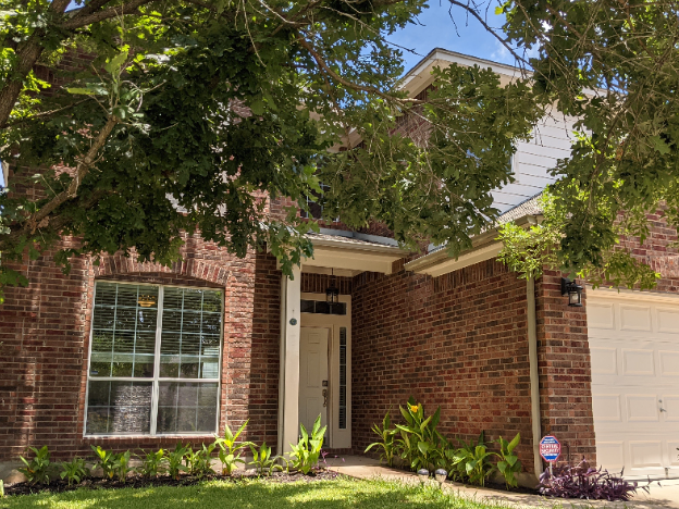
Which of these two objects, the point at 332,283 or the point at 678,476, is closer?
the point at 678,476

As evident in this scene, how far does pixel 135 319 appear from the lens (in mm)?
8959

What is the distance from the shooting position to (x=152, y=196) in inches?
200

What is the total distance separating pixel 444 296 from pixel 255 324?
2.96m

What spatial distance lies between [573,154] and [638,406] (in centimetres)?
467

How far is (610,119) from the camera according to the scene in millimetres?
5166

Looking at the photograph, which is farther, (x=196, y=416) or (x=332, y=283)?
(x=332, y=283)

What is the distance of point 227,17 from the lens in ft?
15.4

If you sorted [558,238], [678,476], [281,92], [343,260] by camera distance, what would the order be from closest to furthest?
[281,92]
[558,238]
[678,476]
[343,260]

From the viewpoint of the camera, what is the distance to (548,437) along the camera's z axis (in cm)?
705

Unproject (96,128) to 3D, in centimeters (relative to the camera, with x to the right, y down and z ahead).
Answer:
(-159, -82, 419)

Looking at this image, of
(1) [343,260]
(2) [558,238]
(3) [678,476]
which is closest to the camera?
(2) [558,238]

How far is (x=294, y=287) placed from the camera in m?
9.66

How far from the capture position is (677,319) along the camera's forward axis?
29.0 ft

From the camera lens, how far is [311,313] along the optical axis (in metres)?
12.1

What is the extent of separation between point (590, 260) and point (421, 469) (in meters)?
4.72

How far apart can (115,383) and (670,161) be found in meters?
7.30

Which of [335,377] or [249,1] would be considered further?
[335,377]

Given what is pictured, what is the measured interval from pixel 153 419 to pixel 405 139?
5.61m

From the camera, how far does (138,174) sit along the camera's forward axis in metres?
4.49

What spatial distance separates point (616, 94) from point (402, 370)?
6529 mm

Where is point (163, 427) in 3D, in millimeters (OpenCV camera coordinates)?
(-2473, 2448, 8891)

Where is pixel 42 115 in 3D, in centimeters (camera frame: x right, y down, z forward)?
(-221, -103, 479)
